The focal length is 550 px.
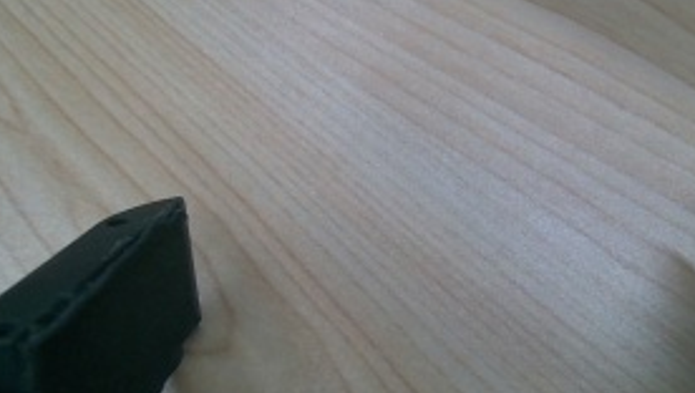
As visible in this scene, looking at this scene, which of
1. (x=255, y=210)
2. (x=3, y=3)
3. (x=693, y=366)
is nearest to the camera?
(x=693, y=366)

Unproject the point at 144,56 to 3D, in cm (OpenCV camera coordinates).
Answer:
(-4.5, -3.2, 12.8)

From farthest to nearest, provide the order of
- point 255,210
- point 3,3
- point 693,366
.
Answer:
point 3,3 → point 255,210 → point 693,366

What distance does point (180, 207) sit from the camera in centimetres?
7.9

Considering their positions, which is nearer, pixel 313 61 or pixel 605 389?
pixel 605 389

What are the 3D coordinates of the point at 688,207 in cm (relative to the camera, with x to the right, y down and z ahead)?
(6.6, 0.2, 9.9)

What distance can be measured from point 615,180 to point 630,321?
28mm

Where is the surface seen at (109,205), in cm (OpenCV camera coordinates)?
(-4.6, 0.2, 11.3)

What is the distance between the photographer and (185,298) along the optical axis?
0.268ft

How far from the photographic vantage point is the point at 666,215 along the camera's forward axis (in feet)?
0.325

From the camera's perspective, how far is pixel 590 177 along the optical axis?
0.104m

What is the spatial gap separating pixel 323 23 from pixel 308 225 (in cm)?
5.0

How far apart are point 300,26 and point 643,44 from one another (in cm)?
7.9

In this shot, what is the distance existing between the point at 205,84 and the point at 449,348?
0.249 ft

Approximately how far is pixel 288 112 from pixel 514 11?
5.8cm

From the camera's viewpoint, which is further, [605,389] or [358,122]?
[358,122]

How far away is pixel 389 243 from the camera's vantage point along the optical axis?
10.3 cm

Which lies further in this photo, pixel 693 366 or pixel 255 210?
pixel 255 210

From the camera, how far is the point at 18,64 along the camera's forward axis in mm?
130

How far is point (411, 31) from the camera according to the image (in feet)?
0.405

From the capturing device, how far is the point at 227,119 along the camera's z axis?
4.66 inches

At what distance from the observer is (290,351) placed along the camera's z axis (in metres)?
0.097

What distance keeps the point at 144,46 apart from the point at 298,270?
6.6cm
